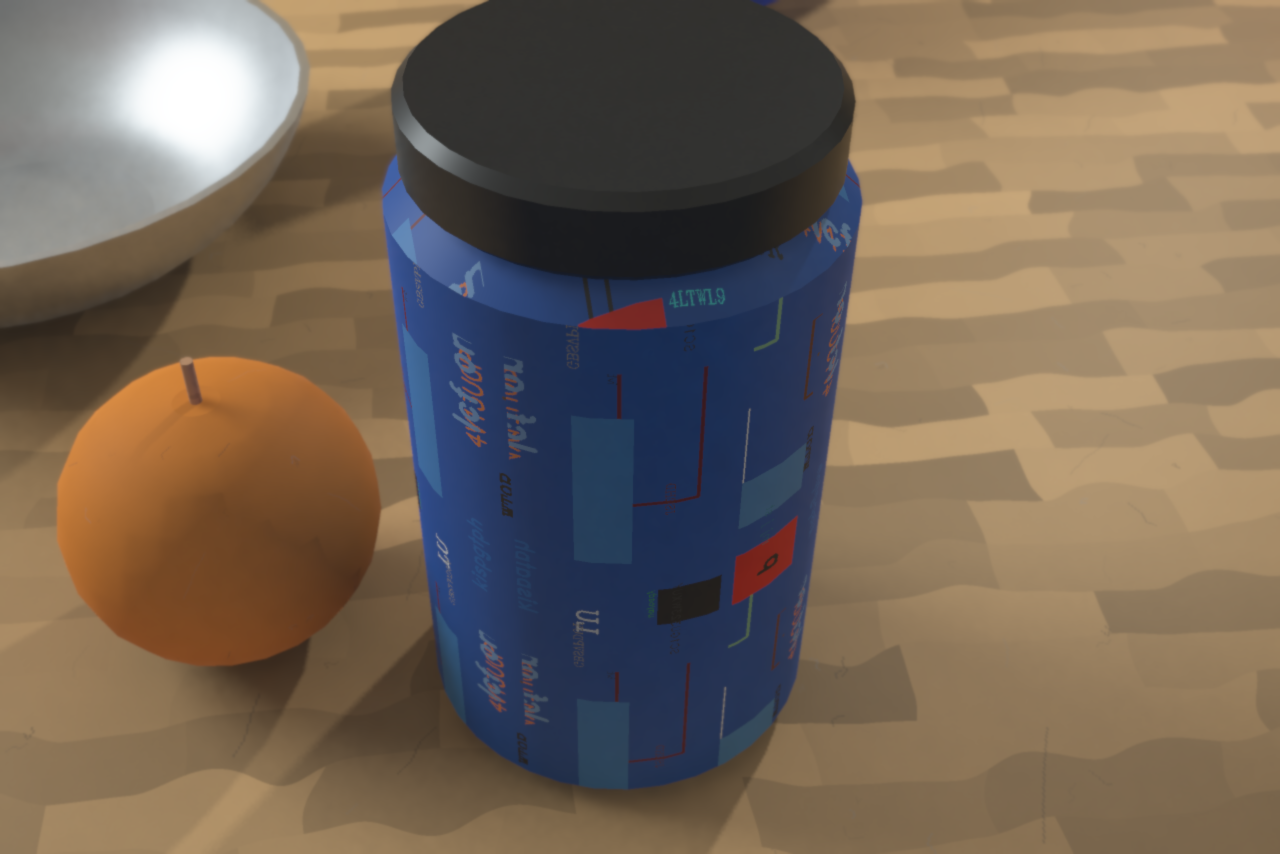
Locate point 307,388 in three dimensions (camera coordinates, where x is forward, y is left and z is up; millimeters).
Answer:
(301, 70, 8)

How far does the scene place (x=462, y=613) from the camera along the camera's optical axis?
26.9 cm

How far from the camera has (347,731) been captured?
0.986 feet

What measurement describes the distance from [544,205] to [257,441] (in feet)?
0.354

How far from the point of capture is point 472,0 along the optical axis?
1.843 ft

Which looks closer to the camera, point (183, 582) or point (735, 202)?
point (735, 202)

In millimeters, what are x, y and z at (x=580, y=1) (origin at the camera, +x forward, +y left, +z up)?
(243, 10, 72)

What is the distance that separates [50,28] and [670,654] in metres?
0.340

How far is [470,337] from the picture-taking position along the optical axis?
0.716 feet

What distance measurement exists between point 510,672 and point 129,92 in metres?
0.293

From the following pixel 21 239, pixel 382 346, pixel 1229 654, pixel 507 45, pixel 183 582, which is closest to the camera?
pixel 507 45

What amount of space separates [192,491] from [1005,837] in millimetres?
172

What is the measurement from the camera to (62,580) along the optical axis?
1.086ft

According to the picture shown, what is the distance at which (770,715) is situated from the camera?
293mm

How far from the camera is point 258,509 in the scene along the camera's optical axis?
0.277 meters

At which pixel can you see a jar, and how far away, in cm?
[620, 366], 21.3 cm

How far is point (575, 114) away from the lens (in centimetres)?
21.5

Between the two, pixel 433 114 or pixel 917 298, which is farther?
pixel 917 298
